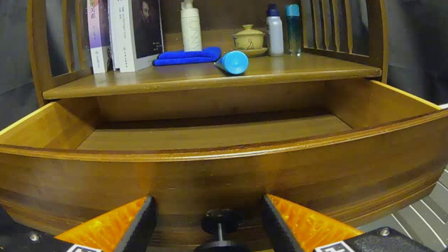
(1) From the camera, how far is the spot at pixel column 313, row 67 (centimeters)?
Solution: about 32.8 centimeters
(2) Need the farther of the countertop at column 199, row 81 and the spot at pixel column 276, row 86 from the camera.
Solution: the spot at pixel column 276, row 86
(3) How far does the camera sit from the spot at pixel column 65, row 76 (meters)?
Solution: about 0.341 meters
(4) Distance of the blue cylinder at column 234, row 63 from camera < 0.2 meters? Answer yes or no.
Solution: no
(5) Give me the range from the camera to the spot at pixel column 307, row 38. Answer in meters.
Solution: about 0.544 meters
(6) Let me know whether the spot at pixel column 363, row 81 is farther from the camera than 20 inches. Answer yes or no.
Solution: no
